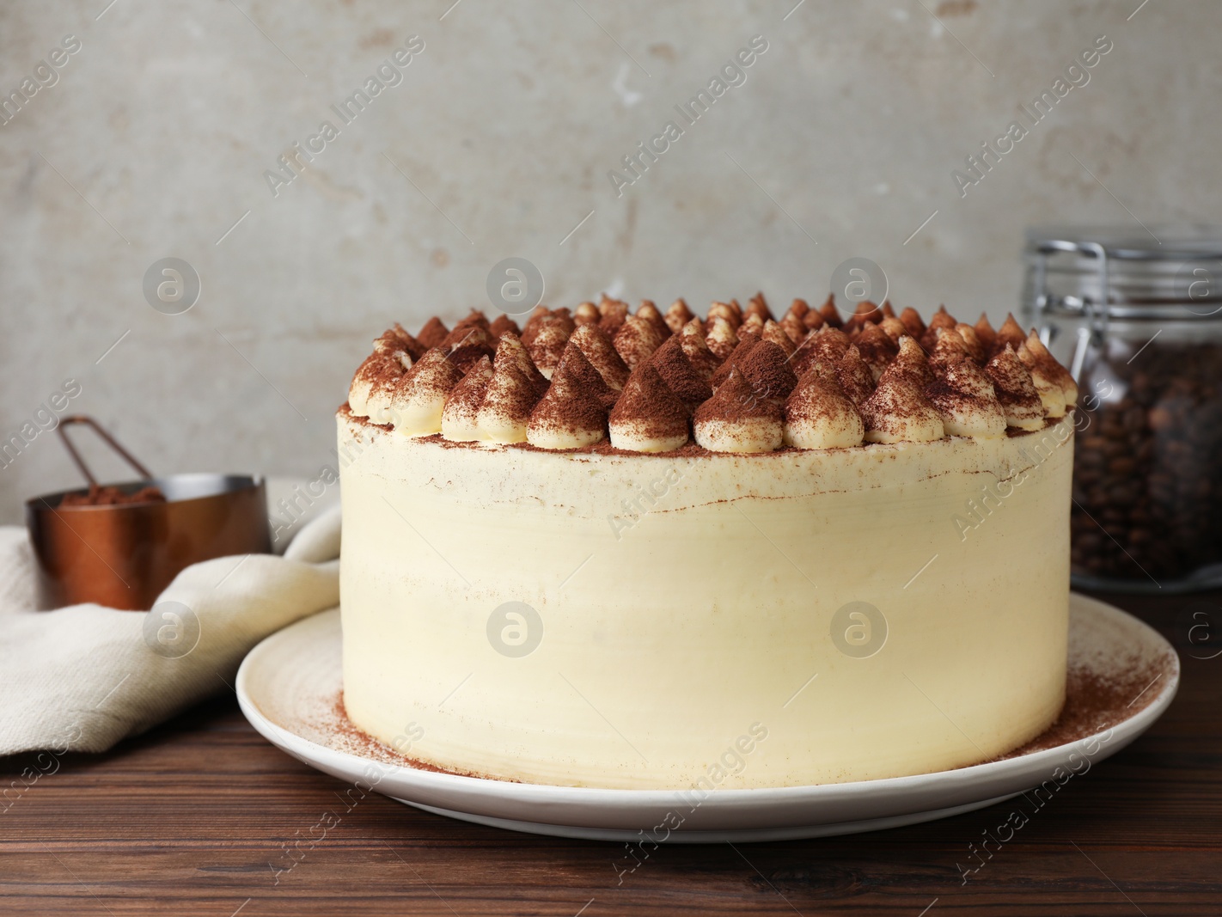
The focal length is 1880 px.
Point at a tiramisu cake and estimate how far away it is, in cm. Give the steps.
Location: (707, 543)
Endpoints: (344, 549), (1065, 538)
Span in the image = √((1065 − 344)² + (549 − 538)²) = 721 px
Actual span ≈ 20.4 cm
Depth = focal length × actual span / span in the image = 1880 × 20.4 / 721 = 53.2 cm
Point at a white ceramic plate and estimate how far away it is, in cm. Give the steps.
Location: (724, 816)
Endpoints: (270, 740), (1170, 699)
Span in the image = √((1170 − 270)² + (740 − 699)²) = 901 px
Actual span ≈ 25.2 cm
Depth = focal length × actual span / span in the image = 1880 × 25.2 / 901 = 52.6 cm
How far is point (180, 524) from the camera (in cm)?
65.0
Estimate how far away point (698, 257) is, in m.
0.857
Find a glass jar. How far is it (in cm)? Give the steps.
Location: (1158, 394)
Endpoints: (1145, 229), (1175, 589)
Span in the image = √((1175 − 1145)² + (589 − 229)²) = 361 px
Actual span ≈ 14.0 cm
Depth = focal length × actual span / span in the image = 1880 × 14.0 / 361 = 72.9 cm
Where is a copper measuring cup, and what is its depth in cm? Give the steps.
Location: (141, 531)
Endpoints: (33, 553), (265, 509)
Span in the image = √((265 − 33)² + (553 − 509)²) = 236 px
Actual span ≈ 8.1 cm
Depth = focal length × actual span / span in the image = 1880 × 8.1 / 236 = 64.5 cm
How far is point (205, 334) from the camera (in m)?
0.885
